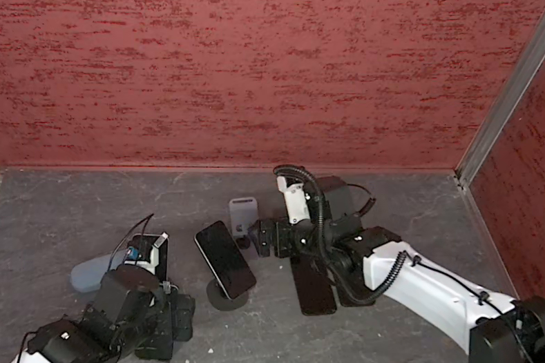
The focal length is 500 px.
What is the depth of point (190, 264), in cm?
106.3
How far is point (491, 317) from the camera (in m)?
0.502
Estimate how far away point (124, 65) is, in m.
1.029
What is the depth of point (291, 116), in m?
1.137
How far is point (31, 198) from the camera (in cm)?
118.4
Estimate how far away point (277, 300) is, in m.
1.012
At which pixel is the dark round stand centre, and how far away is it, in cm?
(219, 299), 97.1 cm
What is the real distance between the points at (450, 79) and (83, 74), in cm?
77.5
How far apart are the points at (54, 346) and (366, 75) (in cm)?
83.3
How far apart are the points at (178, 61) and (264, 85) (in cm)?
19.1
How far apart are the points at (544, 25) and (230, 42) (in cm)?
59.5
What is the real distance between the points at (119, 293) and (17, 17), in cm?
65.5
